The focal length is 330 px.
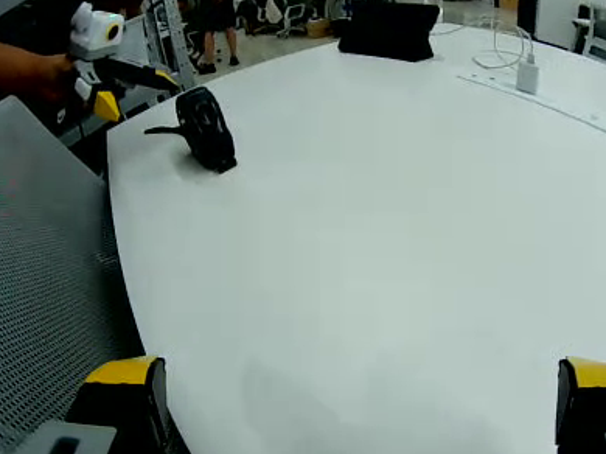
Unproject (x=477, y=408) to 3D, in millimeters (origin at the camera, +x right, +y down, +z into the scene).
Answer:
(92, 103, 144)

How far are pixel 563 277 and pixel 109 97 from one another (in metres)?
0.495

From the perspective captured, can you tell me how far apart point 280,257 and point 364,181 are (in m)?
0.117

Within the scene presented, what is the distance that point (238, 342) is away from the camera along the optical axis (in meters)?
0.207

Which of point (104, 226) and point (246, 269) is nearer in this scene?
point (246, 269)

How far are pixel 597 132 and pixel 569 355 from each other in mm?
380

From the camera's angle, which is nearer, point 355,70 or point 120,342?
point 120,342

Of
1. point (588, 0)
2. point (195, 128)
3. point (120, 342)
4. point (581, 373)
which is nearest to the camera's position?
point (581, 373)

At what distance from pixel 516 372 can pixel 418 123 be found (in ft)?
1.069

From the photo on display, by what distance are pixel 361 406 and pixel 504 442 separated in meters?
0.084

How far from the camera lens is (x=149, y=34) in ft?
4.290

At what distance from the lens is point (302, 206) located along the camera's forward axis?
0.989 feet

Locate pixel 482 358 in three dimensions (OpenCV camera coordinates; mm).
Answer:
(104, 81, 165)

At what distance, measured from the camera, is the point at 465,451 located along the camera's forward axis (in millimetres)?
128

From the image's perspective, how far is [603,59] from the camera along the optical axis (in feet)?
5.351

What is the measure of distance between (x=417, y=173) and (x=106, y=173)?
0.468 metres

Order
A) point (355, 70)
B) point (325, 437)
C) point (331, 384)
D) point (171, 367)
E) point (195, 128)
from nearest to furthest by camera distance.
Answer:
1. point (325, 437)
2. point (331, 384)
3. point (171, 367)
4. point (195, 128)
5. point (355, 70)

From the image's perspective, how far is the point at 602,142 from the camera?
0.302 meters

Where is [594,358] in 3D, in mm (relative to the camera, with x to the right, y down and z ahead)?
(180, 90, 136)

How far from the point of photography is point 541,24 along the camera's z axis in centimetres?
327.2

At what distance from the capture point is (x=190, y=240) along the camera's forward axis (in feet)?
0.958

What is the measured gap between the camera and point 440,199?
275mm
